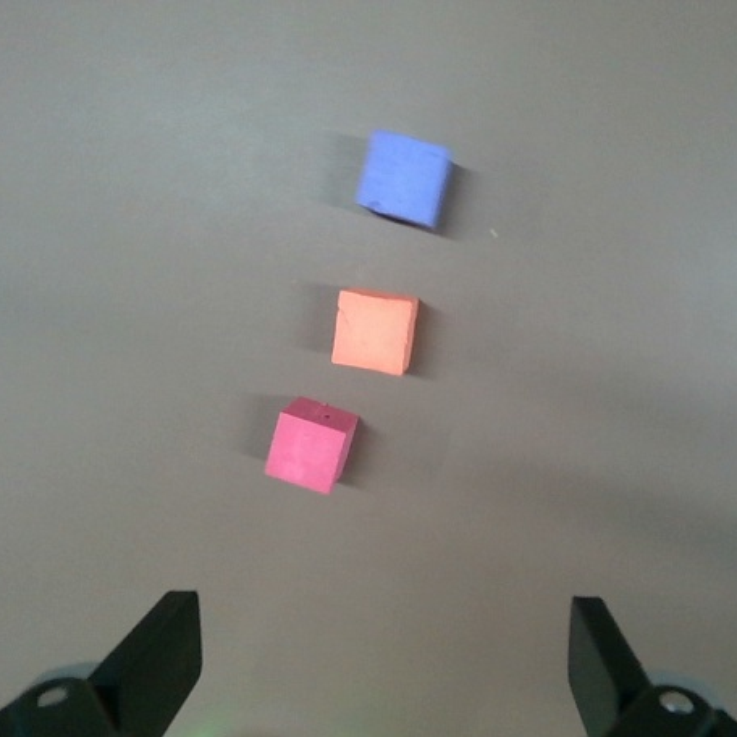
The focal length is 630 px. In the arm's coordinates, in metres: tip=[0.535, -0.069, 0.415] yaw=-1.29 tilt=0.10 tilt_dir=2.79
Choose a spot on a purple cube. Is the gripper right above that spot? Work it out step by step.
Purple cube: at (401, 180)
Spot straight below the gripper: (442, 383)
Offset right in the picture ≈ -0.028 m
Offset up in the picture ≈ 0.171 m
Picture right, in the arm's axes = (cos(yaw), sin(yaw)) = (cos(-1.29), sin(-1.29)) = (0.277, -0.961)
Picture up, in the arm's axes = (-sin(yaw), cos(yaw)) = (0.961, 0.277)
Move = offset right * picture right + offset up * picture up = -0.028 * (0.277, -0.961) + 0.171 * (0.961, 0.277) = (0.157, 0.074) m
Goal = tip + move = (0.535, -0.069) + (0.157, 0.074) = (0.692, 0.005) m
Length of the move = sqrt(0.157^2 + 0.074^2) = 0.174 m
Lined up (within 0.02 m)? 0.174 >= 0.02, so no
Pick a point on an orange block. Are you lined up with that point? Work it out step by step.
Orange block: at (375, 332)
Spot straight below the gripper: (442, 383)
Offset right in the picture ≈ -0.052 m
Offset up in the picture ≈ 0.052 m
Picture right, in the arm's axes = (cos(yaw), sin(yaw)) = (cos(-1.29), sin(-1.29)) = (0.277, -0.961)
Picture up, in the arm's axes = (-sin(yaw), cos(yaw)) = (0.961, 0.277)
Move = offset right * picture right + offset up * picture up = -0.052 * (0.277, -0.961) + 0.052 * (0.961, 0.277) = (0.036, 0.064) m
Goal = tip + move = (0.535, -0.069) + (0.036, 0.064) = (0.571, -0.005) m
Length of the move = sqrt(0.036^2 + 0.064^2) = 0.073 m
Lined up (within 0.02 m)? 0.073 >= 0.02, so no
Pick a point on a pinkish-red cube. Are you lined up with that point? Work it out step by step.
Pinkish-red cube: at (311, 445)
Spot straight below the gripper: (442, 383)
Offset right in the picture ≈ -0.111 m
Offset up in the picture ≈ -0.043 m
Picture right, in the arm's axes = (cos(yaw), sin(yaw)) = (cos(-1.29), sin(-1.29)) = (0.277, -0.961)
Picture up, in the arm's axes = (-sin(yaw), cos(yaw)) = (0.961, 0.277)
Move = offset right * picture right + offset up * picture up = -0.111 * (0.277, -0.961) + (-0.043) * (0.961, 0.277) = (-0.072, 0.095) m
Goal = tip + move = (0.535, -0.069) + (-0.072, 0.095) = (0.463, 0.026) m
Length of the move = sqrt((-0.072)^2 + 0.095^2) = 0.119 m
Lined up (within 0.02 m)? 0.119 >= 0.02, so no
